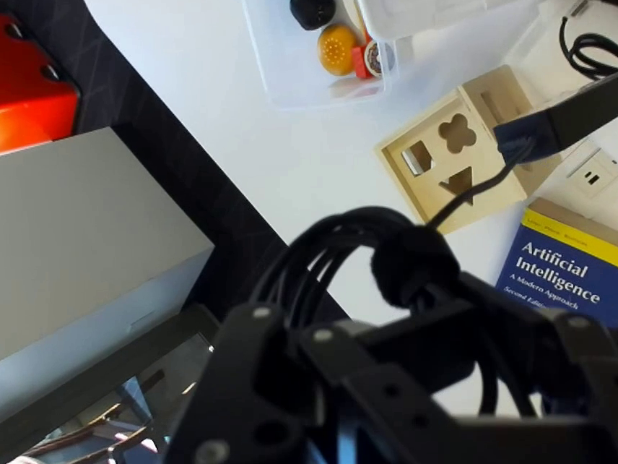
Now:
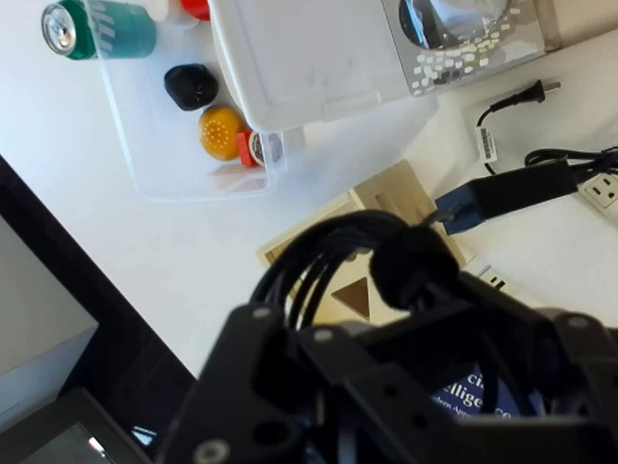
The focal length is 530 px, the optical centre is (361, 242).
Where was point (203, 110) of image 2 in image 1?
[322, 29]
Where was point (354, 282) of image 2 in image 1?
[458, 172]
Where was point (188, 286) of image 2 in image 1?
[307, 192]
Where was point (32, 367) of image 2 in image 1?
[162, 280]
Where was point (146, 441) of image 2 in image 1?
hidden
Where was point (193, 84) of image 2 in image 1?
[314, 5]
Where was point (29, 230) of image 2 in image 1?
[153, 162]
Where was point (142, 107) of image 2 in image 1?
[271, 28]
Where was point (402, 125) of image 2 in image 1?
[504, 31]
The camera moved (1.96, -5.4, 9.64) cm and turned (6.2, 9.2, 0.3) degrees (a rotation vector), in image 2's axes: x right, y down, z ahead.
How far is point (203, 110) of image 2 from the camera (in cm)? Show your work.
Same point in image 1: (322, 29)
Lens distortion: small
Corrected for the turn = (322, 29) rotated by (-6.2, -9.2, -0.3) degrees = (237, 89)
Shift in x = 237 - 203 = 34 px
Pixels from centre = 237 - 361 = -124 px
Depth = (focal length · move right - pixels from centre · move ahead) / shift = (530 · 1.96 - (-124) · 9.64) / 34 = (1038.8 - (-1195.36)) / 34 = 2234.16 / 34 = 65.7 cm
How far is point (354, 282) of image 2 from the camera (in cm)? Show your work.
Same point in image 1: (458, 172)
Lens distortion: small
Corrected for the turn = (458, 172) rotated by (-6.2, -9.2, -0.3) degrees = (371, 230)
Shift in y = 230 - 282 = -52 px
Pixels from centre = 230 - 242 = -12 px
Depth = (focal length · move down - pixels from centre · move ahead) / shift = (530 · (-5.4) - (-12) · 9.64) / (-52) = (-2862 - (-115.68)) / (-52) = -2746.32 / (-52) = 52.8 cm
